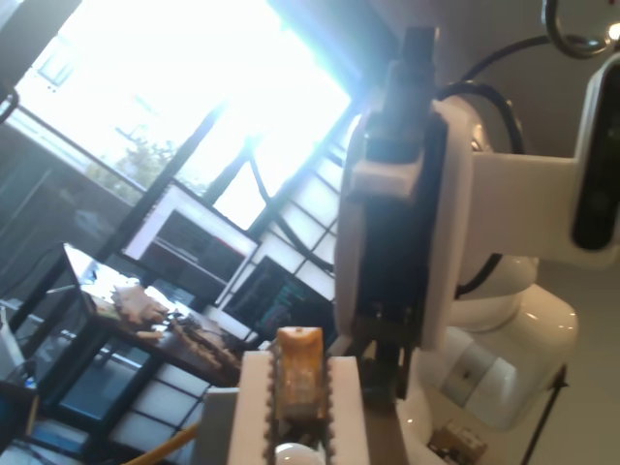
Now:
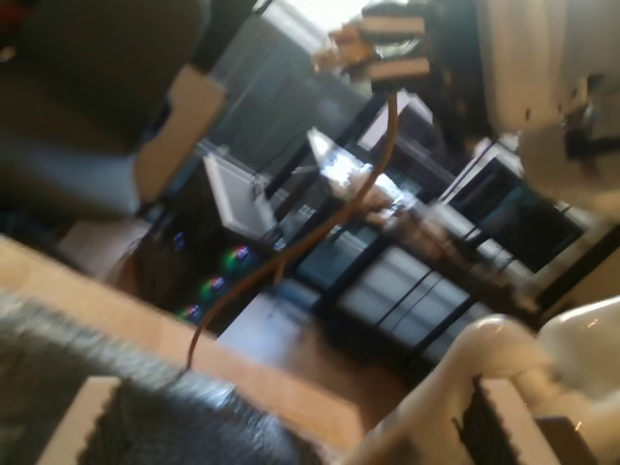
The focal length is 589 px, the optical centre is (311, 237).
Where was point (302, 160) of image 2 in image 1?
[58, 277]
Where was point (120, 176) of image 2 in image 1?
out of view
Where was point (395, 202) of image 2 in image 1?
[168, 315]
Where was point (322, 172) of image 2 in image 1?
[83, 288]
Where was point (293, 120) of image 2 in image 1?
[44, 235]
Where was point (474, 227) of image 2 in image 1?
[250, 329]
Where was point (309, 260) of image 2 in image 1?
[72, 393]
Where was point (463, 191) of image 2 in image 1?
[237, 294]
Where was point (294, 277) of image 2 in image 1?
[52, 417]
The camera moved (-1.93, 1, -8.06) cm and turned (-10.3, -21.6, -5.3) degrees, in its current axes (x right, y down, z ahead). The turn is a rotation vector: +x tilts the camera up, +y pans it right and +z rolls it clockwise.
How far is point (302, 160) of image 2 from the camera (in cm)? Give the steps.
Match in image 1: (58, 277)
Lens distortion: small
With the camera's turn undone = (58, 277) rotated by (10.3, 21.6, 5.3) degrees = (296, 159)
Shift in x = 296 - 302 = -6 px, too small to triangulate
Estimated depth ≈ 246.1 cm
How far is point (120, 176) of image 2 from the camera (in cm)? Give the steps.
Match in image 1: out of view, so can't triangulate
Estimated depth ≈ 157.0 cm
